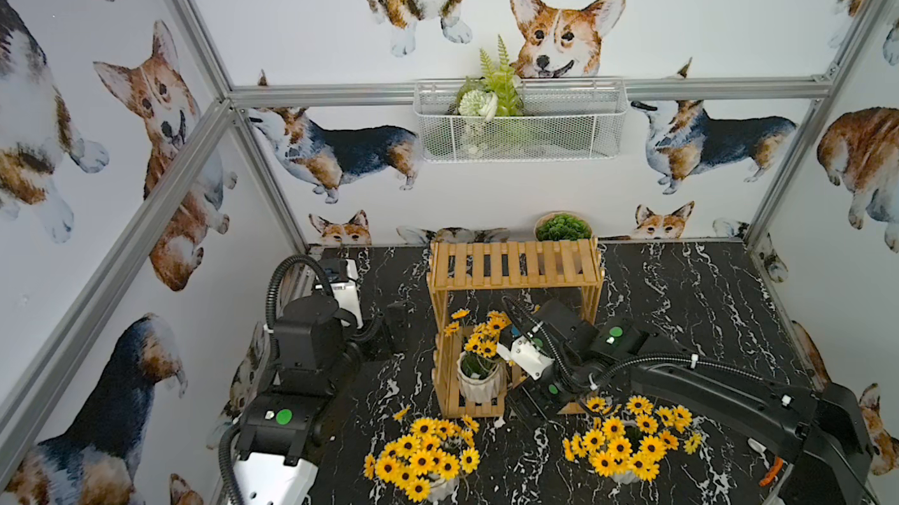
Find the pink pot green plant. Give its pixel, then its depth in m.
(555, 225), 1.111 m
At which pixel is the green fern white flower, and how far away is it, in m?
(490, 95), 0.828 m
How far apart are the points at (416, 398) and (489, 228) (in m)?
0.49
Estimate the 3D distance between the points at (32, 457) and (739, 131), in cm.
128.3
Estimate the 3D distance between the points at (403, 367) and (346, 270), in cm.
44.8
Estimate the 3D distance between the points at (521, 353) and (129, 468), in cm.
59.0
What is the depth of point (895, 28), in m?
0.82
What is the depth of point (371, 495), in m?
0.85
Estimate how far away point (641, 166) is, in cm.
111.2
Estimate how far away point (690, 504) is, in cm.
83.5
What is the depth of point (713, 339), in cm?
105.6
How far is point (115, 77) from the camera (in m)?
0.68
